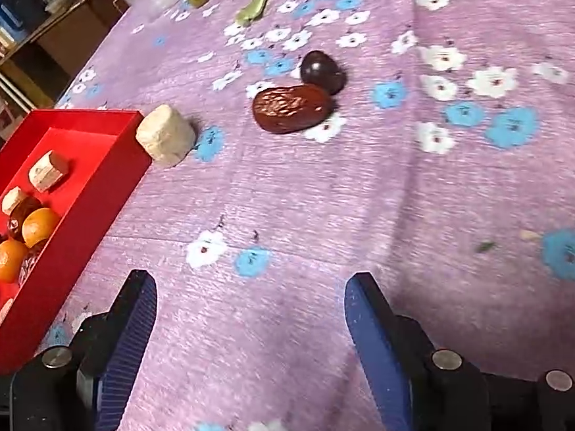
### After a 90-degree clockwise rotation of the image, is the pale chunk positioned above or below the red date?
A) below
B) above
B

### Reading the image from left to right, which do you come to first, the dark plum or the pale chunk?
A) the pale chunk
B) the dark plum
A

